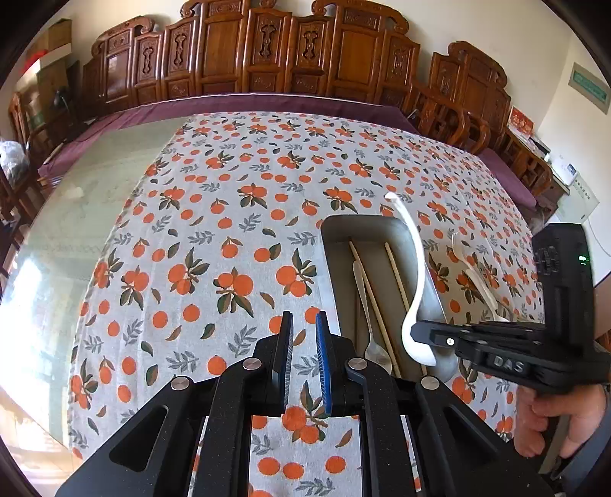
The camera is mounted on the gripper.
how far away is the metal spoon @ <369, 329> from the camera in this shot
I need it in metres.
Looks like 0.257 metres.

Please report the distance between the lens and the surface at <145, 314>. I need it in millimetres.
Looks like 231 millimetres.

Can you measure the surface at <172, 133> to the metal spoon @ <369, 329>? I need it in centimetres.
I'd say 61.5 centimetres.

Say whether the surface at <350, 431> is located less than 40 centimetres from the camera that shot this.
yes

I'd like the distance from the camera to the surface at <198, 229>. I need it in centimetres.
Roughly 31.0 centimetres.

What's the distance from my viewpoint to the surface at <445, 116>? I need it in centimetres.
About 73.0 centimetres.

